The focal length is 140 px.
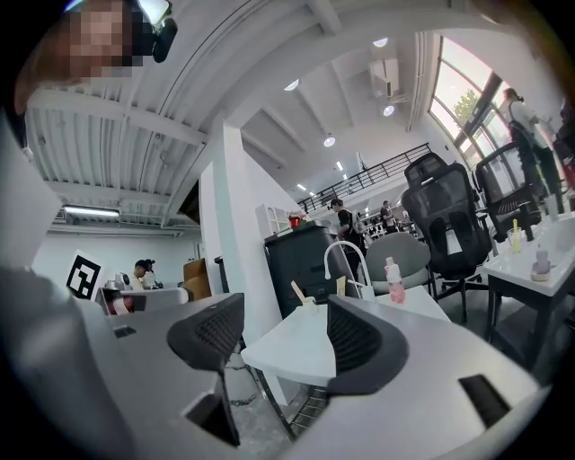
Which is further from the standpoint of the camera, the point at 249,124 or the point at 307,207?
the point at 307,207

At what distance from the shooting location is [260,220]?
2.449 metres

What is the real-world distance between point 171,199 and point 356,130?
264.60 inches

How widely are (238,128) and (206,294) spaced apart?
2.117 meters

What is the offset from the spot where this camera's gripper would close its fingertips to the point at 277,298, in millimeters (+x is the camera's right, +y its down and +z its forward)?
(-71, 511, 892)

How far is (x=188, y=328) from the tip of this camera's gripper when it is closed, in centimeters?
7.3

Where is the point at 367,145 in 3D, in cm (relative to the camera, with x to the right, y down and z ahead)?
(332.9, -339.8, 467.3)

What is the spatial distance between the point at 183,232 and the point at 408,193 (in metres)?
4.845

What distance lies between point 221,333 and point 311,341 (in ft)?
1.717

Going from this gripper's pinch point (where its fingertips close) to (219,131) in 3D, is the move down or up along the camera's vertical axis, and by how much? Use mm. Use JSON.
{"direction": "up", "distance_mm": 1040}

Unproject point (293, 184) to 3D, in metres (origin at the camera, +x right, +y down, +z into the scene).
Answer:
(0.318, -2.184, 6.714)

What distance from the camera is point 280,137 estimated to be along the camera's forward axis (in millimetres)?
5019

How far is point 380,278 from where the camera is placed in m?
0.713

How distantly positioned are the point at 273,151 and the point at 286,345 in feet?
21.547

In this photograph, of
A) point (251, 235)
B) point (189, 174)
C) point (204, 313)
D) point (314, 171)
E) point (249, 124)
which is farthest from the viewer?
point (314, 171)

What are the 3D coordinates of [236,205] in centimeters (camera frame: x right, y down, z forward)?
(-36.9, -16.3, 95.3)

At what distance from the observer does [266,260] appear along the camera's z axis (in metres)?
1.013

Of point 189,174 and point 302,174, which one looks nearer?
point 189,174

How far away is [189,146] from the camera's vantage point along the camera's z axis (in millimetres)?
1521

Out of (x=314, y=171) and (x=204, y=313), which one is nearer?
(x=204, y=313)

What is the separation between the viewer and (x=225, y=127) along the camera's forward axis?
114.3 cm

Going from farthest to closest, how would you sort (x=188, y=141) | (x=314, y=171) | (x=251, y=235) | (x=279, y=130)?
(x=314, y=171) > (x=279, y=130) > (x=188, y=141) > (x=251, y=235)

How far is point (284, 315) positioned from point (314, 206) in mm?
5866

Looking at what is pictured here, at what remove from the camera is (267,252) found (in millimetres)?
1117

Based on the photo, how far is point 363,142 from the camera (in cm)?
468.4

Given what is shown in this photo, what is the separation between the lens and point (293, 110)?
3.980 m

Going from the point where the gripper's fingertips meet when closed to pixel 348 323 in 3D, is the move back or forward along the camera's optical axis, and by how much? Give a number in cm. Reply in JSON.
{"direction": "back", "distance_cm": 4.2}
